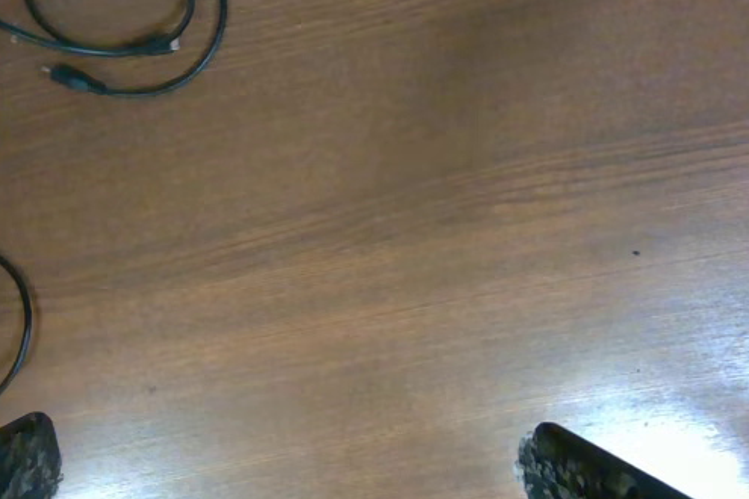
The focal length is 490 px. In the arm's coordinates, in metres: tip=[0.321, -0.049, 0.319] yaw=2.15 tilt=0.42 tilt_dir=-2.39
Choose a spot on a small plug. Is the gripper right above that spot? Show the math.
Small plug: pixel (67, 74)
Where the gripper would land: (331, 296)
Offset right in the picture ≈ -0.231 m
Offset up in the picture ≈ 0.191 m
Picture right, in the arm's axes = (cos(yaw), sin(yaw)) = (cos(2.15), sin(2.15)) = (-0.547, 0.837)
Picture up, in the arm's axes = (-sin(yaw), cos(yaw)) = (-0.837, -0.547)
Move = offset right · picture right + offset up · picture up = -0.231 · (-0.547, 0.837) + 0.191 · (-0.837, -0.547) = (-0.034, -0.298) m
Target = tip + move = (0.321, -0.049) + (-0.034, -0.298) = (0.287, -0.347) m
Distance to move = √((-0.034)² + (-0.298)²) = 0.300 m
Lined up (within 0.02 m)? 0.300 ≥ 0.02, so no
